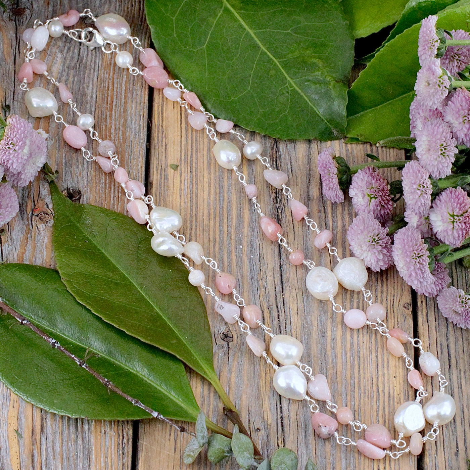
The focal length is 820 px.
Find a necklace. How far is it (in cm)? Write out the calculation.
Position in the image: (269, 226)
Edge pixels: (38, 22), (420, 450)
Size in pixels = √((420 − 38)² + (450 − 22)²) = 574 px
Physical size ≈ 19.5 cm
Distance from the camera = focal length × physical size ÷ size in pixels = 820 × 19.5 ÷ 574 = 27.9 cm
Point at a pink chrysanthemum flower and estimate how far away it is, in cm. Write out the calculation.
Position in the image: (436, 147)
Edge pixels: (432, 118), (439, 177)
Size in pixels = √((439 − 432)² + (177 − 118)²) = 59 px
Physical size ≈ 1.8 cm
Distance from the camera = focal length × physical size ÷ size in pixels = 820 × 1.8 ÷ 59 = 25.0 cm
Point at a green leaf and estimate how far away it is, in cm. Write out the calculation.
Position in the image: (130, 281)
Edge pixels: (50, 185), (223, 390)
Size in pixels = √((223 − 50)² + (390 − 185)²) = 268 px
Physical size ≈ 8.8 cm
Distance from the camera = focal length × physical size ÷ size in pixels = 820 × 8.8 ÷ 268 = 26.9 cm
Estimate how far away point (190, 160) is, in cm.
30.1
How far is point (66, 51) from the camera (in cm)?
31.6
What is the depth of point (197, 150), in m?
0.30
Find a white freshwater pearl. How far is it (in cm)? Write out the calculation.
Position in the image: (290, 382)
Edge pixels: (277, 369), (303, 396)
Size in pixels = √((303 − 277)² + (396 − 369)²) = 37 px
Physical size ≈ 1.2 cm
Distance from the camera = focal length × physical size ÷ size in pixels = 820 × 1.2 ÷ 37 = 26.6 cm
